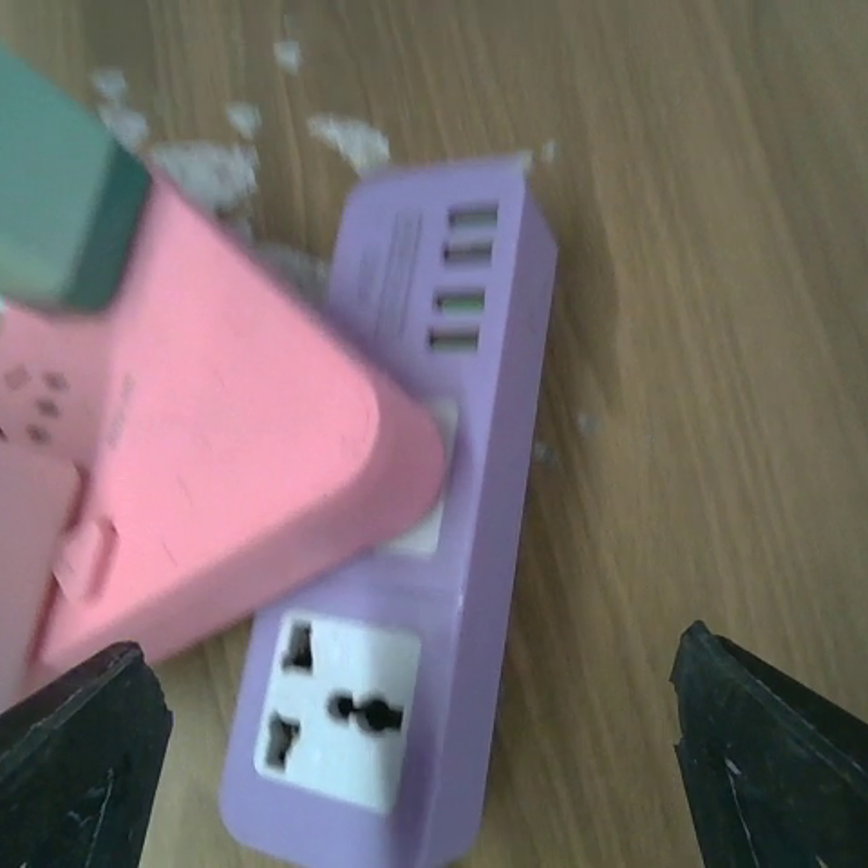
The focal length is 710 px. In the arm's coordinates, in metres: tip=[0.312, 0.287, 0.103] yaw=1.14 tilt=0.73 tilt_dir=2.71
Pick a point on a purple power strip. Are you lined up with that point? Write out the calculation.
Purple power strip: pixel (364, 722)
Where the gripper would land if it went straight down: (421, 665)
Error right in the picture ~ -0.012 m
Error up in the picture ~ -0.011 m
Picture right, in the arm's axes = (cos(yaw), sin(yaw)) = (cos(1.14), sin(1.14)) = (0.418, 0.909)
Picture up, in the arm's axes = (-sin(yaw), cos(yaw)) = (-0.909, 0.418)
Move = error right * picture right + error up * picture up = -0.012 * (0.418, 0.909) + (-0.011) * (-0.909, 0.418) = (0.005, -0.016) m
Target = tip + move = (0.312, 0.287) + (0.005, -0.016) = (0.317, 0.271) m
Length of the move = sqrt(0.005**2 + (-0.016)**2) = 0.017 m
Lined up (within 0.02 m)? 0.017 < 0.02, so yes
